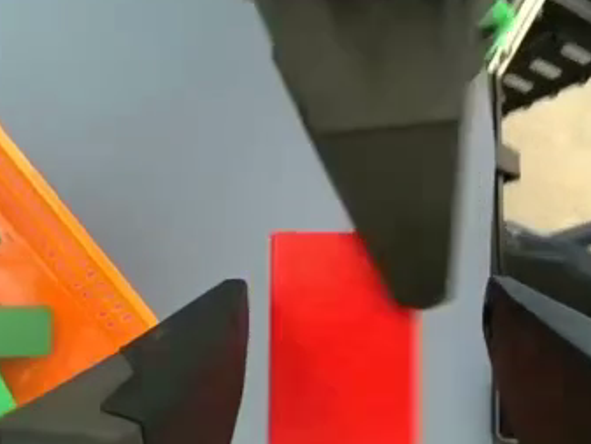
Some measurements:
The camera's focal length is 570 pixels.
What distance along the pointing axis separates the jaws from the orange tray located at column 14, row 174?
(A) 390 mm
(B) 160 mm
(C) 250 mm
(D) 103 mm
(B)
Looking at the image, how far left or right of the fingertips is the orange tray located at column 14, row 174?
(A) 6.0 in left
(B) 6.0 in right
(A)
